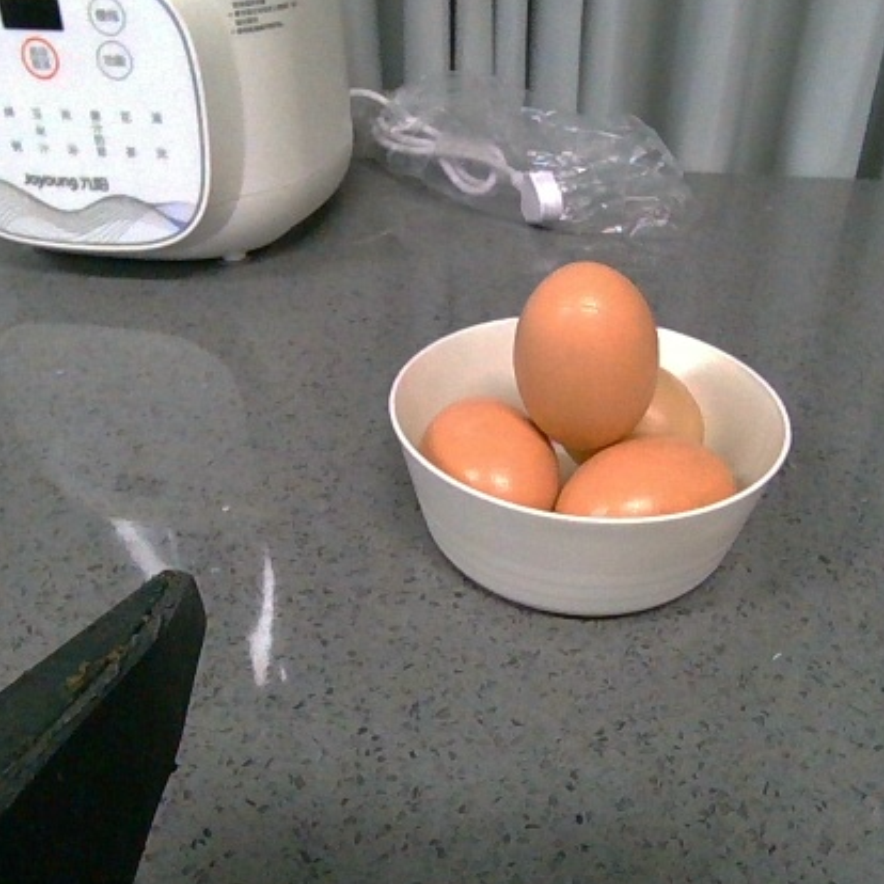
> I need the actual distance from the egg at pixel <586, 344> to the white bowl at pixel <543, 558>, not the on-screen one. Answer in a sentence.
The Euclidean distance from the egg at pixel <586, 344> to the white bowl at pixel <543, 558> measures 59 millimeters.
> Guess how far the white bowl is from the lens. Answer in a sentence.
The z-distance from the camera to the white bowl is 223 millimeters.
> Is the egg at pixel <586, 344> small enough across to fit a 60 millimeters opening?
Yes
